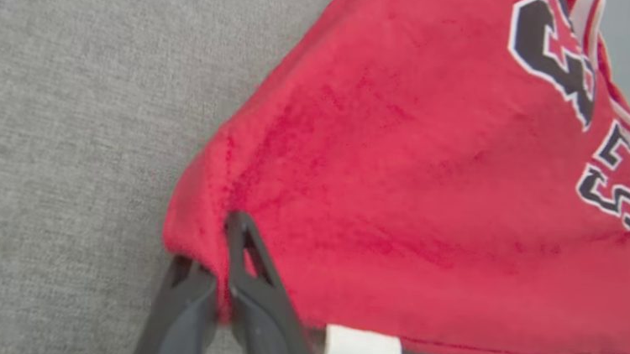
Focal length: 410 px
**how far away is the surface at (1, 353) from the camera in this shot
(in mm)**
89 mm

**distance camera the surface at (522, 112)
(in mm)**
207 mm

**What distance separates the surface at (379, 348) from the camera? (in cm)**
11.9 cm

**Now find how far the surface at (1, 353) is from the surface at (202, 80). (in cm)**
11.6 cm

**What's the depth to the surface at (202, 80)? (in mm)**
162 mm

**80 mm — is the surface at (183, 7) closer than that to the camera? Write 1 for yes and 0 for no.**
0

